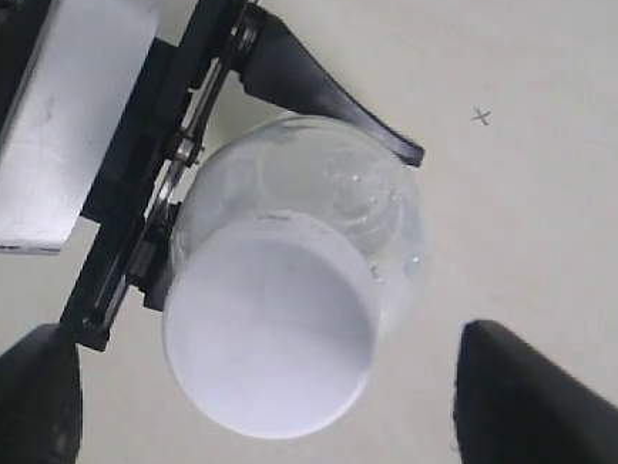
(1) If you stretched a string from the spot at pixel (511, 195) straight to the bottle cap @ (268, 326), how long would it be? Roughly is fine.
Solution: That's roughly 9 inches.
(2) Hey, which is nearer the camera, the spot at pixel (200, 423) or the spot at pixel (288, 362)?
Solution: It looks like the spot at pixel (288, 362) is nearer.
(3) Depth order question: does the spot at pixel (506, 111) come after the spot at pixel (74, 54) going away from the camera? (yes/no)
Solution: Yes
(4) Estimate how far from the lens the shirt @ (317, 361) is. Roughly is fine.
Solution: I can't spot any shirt.
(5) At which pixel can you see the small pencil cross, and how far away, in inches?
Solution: (483, 118), 13 inches
